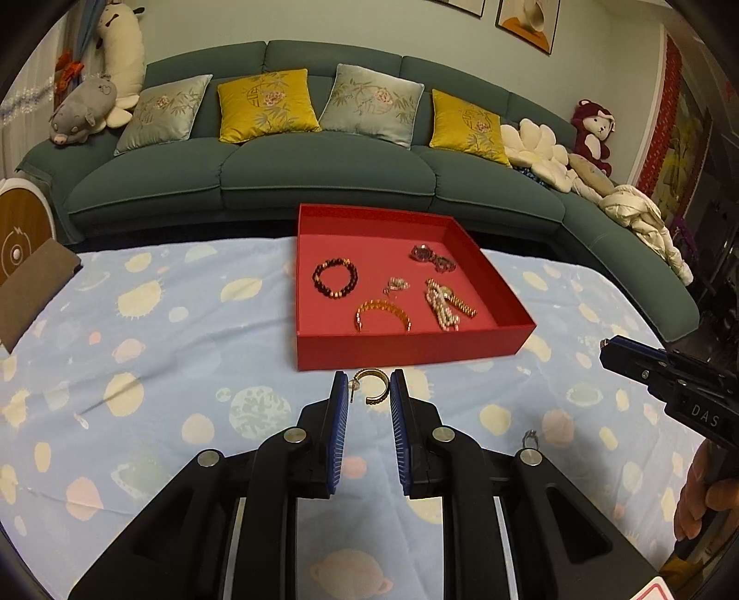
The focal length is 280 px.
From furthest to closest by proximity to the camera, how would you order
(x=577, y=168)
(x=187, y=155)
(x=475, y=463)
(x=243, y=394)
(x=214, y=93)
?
(x=577, y=168), (x=214, y=93), (x=187, y=155), (x=243, y=394), (x=475, y=463)

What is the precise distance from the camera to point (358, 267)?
367 millimetres

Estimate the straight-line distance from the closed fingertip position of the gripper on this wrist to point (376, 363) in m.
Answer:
0.12

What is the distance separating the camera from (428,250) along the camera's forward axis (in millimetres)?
396

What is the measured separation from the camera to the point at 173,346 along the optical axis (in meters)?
0.23

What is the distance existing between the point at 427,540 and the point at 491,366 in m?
0.19

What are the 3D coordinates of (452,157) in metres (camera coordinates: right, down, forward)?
(0.332, -0.627, 1.018)

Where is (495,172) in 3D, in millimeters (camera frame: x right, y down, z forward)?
(510, -567, 1000)

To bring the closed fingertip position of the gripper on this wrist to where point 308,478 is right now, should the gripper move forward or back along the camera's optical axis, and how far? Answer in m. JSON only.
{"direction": "back", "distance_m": 0.064}

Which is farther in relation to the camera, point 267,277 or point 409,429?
point 267,277

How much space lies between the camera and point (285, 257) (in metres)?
0.36

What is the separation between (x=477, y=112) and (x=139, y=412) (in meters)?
1.61

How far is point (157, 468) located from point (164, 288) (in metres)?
0.22

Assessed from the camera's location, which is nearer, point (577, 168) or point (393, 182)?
point (393, 182)

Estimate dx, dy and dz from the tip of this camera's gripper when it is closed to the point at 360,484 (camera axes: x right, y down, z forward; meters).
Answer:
(-0.007, 0.091, 0.049)

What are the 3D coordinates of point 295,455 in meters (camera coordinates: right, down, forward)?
(-0.021, 0.041, 0.071)

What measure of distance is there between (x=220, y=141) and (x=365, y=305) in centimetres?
103.5

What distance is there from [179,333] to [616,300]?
77.3 centimetres

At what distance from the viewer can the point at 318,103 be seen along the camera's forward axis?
3.364 ft

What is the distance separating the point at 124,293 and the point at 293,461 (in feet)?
1.14

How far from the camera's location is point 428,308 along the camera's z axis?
332mm

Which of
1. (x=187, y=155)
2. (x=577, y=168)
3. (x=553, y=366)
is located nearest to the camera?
(x=553, y=366)

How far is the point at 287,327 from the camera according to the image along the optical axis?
0.899 feet

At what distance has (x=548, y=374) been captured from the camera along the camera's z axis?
0.28m

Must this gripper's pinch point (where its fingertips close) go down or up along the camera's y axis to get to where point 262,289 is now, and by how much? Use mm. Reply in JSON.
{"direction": "up", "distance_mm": 58}

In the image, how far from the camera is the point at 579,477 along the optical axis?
187 millimetres
